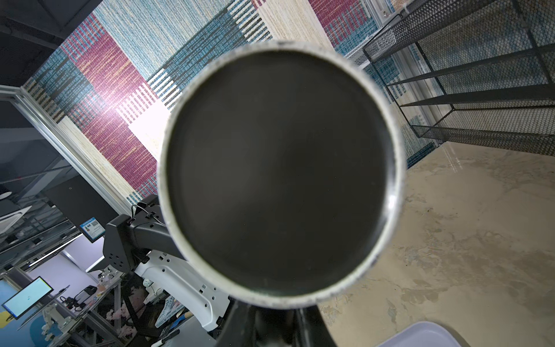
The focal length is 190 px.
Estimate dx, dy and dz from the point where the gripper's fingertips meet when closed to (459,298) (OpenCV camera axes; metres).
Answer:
(0.294, 0.139, 0.214)

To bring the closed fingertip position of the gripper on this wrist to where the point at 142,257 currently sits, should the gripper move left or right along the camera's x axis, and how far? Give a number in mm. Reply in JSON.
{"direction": "left", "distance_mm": 251}

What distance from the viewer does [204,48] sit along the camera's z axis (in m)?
0.602

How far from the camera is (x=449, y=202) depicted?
45.0 centimetres

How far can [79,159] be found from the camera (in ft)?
2.108

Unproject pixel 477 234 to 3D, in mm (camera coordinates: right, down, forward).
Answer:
(378, 110, 362)

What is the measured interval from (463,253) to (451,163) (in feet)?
0.926

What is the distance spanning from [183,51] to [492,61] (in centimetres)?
73.7

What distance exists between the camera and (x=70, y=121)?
24.87 inches

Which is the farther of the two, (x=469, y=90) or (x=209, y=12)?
(x=209, y=12)

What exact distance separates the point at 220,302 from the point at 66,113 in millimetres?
736

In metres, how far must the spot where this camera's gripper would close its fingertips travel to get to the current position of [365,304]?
0.406

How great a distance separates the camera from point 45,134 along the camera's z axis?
0.622m

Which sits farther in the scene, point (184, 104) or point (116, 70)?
point (116, 70)

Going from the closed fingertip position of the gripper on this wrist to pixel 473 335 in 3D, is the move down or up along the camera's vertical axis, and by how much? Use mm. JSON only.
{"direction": "down", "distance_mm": 163}

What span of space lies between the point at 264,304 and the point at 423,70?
76.9cm

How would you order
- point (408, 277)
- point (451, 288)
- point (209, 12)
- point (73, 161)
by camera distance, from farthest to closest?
point (73, 161)
point (209, 12)
point (408, 277)
point (451, 288)

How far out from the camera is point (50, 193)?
690 mm

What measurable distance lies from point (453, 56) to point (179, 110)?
694mm

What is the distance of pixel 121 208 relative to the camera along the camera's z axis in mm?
680

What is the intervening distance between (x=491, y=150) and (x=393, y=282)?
1.333ft

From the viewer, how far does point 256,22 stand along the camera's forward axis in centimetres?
59.2

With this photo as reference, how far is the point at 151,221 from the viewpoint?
13.35 inches

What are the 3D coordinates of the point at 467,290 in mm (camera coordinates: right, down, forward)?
(309, 178, 311)

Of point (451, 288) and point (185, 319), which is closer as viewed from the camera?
point (451, 288)

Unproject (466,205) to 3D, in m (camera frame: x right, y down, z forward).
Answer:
(0.413, 0.069, 0.418)

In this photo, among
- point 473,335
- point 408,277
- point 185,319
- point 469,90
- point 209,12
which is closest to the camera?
point 473,335
